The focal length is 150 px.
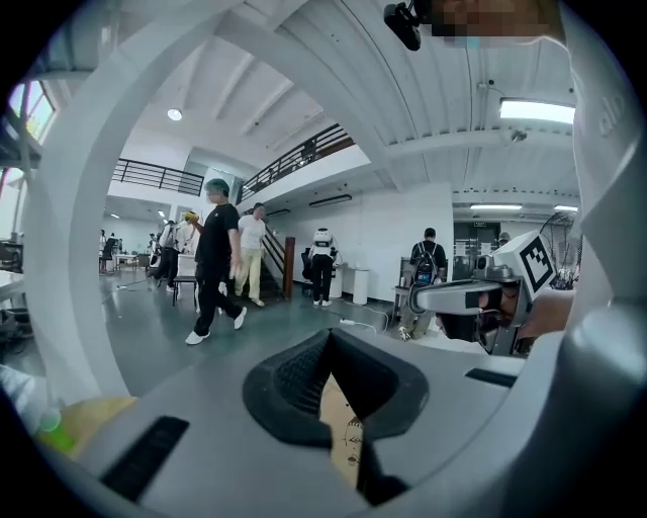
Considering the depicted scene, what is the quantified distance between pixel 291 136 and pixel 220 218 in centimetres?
584.7

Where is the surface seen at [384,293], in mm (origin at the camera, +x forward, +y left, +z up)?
(3129, -1293, -822)

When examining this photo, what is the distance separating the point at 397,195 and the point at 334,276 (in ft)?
7.56

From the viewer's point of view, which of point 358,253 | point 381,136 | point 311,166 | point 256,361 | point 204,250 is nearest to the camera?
point 256,361

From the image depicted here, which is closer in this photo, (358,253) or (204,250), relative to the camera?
(204,250)

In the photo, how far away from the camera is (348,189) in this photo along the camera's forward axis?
3.55 meters

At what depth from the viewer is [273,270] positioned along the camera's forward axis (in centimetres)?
493.9

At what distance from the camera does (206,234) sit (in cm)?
122.4

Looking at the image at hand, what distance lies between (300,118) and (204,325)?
644.1 centimetres

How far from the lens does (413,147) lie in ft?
5.47

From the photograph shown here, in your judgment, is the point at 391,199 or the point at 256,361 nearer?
the point at 256,361

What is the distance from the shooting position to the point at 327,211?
4.18 m

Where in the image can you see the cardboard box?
(344, 430)

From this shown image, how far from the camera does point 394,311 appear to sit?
268.3 cm

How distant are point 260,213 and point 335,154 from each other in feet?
5.56

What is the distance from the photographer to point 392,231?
309.6 cm

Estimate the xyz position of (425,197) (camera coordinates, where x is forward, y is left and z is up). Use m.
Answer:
(2.680, -2.043, 1.192)

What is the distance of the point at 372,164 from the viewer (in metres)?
2.09
